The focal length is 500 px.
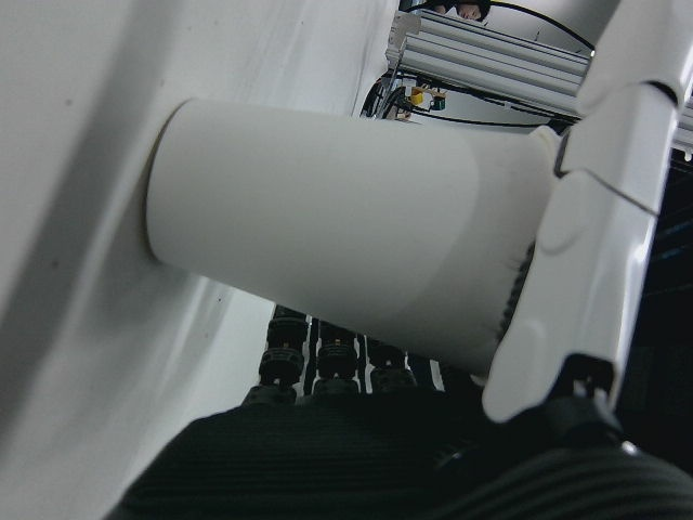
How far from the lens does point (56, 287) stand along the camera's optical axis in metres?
0.12

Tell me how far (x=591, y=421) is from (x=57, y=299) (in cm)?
11.7

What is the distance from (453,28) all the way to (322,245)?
0.64m

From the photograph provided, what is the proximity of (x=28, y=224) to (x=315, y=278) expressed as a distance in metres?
0.07

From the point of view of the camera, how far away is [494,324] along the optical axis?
0.417 ft

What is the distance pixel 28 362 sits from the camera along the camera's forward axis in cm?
11.7

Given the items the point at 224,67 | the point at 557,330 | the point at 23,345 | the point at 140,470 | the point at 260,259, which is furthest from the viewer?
the point at 140,470

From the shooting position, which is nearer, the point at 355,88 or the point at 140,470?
the point at 140,470

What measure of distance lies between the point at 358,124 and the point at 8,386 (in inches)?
4.32

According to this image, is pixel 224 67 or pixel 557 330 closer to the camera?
pixel 557 330

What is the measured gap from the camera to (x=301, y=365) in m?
0.15

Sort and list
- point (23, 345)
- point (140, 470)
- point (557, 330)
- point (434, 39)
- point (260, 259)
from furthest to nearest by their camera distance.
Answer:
point (434, 39) → point (140, 470) → point (260, 259) → point (23, 345) → point (557, 330)

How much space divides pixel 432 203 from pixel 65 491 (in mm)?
139

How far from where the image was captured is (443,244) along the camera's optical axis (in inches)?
4.95

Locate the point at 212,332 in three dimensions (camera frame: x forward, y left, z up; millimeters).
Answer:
(256, 69, -35)

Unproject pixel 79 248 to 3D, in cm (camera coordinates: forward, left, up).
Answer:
(12.4, 6.6, 0.4)

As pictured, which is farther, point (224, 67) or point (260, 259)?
point (224, 67)

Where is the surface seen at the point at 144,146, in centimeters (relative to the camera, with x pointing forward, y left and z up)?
(13.9, 5.6, 3.2)

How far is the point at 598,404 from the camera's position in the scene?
0.08 meters

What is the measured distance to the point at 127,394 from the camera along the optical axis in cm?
17.5

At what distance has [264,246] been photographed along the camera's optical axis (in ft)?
0.46

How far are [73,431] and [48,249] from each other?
0.06 metres

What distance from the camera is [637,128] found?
92 mm
